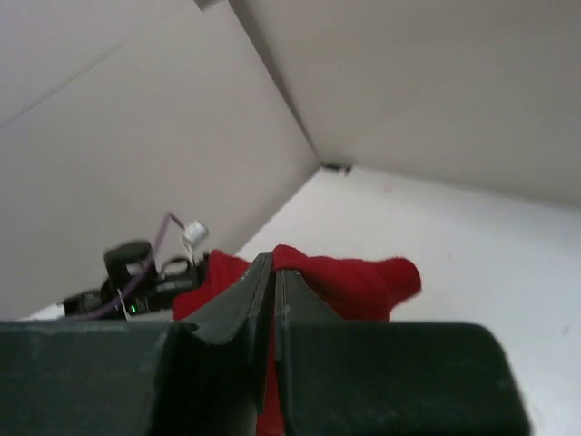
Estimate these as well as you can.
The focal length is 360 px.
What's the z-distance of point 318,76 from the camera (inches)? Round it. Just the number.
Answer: 30
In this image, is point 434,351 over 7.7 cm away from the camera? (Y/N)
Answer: N
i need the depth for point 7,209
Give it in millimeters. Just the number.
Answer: 639
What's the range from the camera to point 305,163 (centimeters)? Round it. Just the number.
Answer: 102
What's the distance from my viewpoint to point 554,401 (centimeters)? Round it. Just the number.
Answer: 43
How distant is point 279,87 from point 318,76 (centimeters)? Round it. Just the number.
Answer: 16
